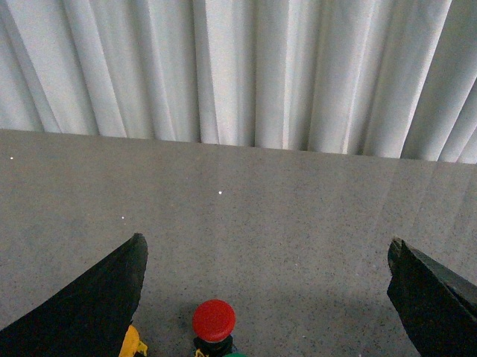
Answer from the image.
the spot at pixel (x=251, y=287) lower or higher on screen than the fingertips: lower
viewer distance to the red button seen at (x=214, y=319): 0.257 meters
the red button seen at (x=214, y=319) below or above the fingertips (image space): below
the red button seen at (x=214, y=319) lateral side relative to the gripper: left
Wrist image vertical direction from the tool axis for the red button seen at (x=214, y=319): down
